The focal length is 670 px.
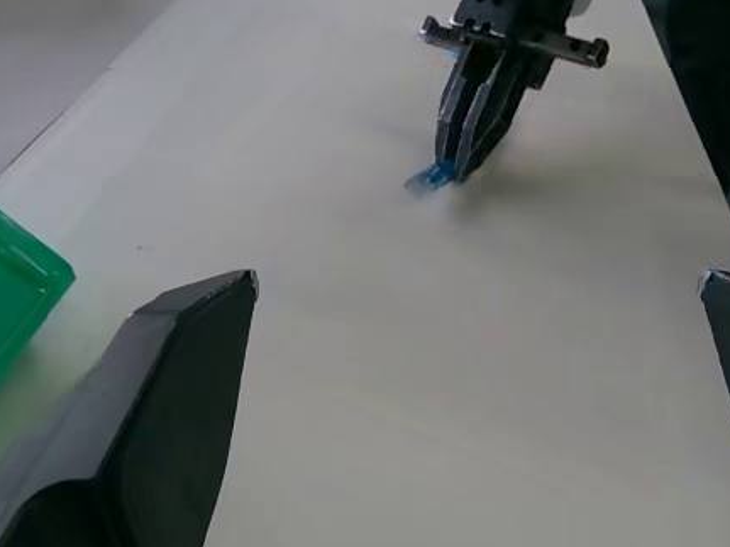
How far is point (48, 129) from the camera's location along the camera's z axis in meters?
0.395

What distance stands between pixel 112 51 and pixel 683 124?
38.1 centimetres

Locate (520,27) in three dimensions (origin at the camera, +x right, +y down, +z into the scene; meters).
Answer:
(0.079, -0.124, 0.329)

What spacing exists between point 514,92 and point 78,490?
31.9 cm

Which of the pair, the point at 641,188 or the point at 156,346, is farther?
the point at 641,188

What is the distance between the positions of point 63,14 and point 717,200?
46.8 cm

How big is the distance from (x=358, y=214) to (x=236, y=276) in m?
0.235

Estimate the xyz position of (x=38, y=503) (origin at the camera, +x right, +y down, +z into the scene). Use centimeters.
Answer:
(-2.8, 2.0, 6.0)

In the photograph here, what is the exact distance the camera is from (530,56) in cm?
33.9

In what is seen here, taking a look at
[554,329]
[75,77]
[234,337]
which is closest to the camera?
[234,337]

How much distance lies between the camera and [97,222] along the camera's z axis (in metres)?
0.332

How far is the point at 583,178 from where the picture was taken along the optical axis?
358 mm

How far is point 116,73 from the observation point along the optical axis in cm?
44.2

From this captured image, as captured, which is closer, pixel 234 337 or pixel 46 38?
pixel 234 337

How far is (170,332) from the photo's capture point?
0.077 m

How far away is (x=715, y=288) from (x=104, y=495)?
0.281ft

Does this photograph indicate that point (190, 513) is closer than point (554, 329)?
Yes

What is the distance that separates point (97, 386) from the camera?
70mm

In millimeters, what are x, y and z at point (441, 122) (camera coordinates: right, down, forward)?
(40, -79, 345)

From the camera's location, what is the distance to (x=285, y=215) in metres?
0.334

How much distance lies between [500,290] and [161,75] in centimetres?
27.8

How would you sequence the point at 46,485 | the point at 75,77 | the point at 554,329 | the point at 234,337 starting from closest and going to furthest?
the point at 46,485, the point at 234,337, the point at 554,329, the point at 75,77

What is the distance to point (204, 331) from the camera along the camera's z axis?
0.276 feet
